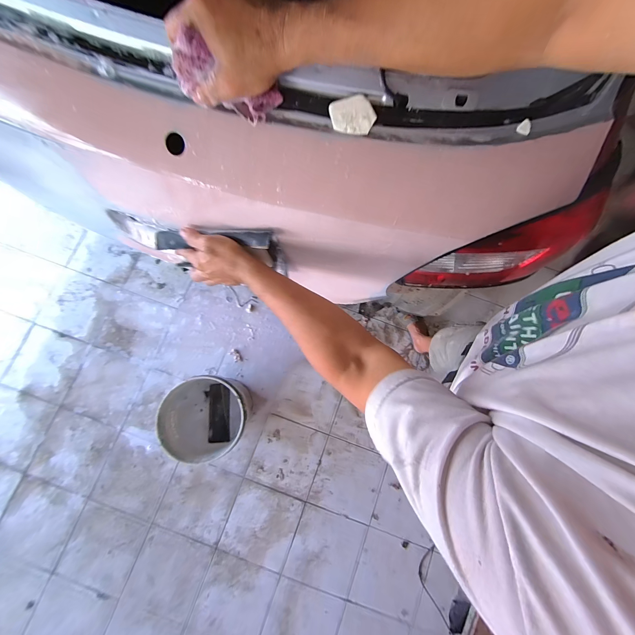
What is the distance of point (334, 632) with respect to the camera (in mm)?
1140

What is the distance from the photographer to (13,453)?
48.58 inches

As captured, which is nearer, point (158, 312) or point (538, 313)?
point (538, 313)

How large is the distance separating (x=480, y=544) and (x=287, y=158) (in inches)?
15.92

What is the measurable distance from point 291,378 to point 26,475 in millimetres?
1212

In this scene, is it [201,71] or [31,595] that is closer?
[201,71]

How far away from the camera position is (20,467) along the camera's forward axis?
122.4 cm

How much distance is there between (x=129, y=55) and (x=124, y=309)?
1276 mm

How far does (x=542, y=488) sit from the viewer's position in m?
0.144

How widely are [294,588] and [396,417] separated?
1397 mm

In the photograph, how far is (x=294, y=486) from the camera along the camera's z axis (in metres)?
1.243

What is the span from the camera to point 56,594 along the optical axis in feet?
3.761

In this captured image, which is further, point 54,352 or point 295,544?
point 54,352

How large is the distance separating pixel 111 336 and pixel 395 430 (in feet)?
4.936

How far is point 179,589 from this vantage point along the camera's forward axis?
1162 millimetres

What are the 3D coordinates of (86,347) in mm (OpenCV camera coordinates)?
(-1092, 142, 1314)

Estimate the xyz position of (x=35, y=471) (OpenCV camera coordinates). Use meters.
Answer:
(-1.225, 0.668, 1.211)

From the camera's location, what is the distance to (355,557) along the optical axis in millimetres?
1207

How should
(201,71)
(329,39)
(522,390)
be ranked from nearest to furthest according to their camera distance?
(522,390), (329,39), (201,71)

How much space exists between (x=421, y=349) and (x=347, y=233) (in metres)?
1.009

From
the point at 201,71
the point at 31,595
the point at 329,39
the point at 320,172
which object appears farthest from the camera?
the point at 31,595

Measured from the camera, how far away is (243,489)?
1228 mm

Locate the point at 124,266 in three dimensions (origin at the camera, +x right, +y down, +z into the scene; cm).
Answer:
(-95.8, -25.2, 138.3)
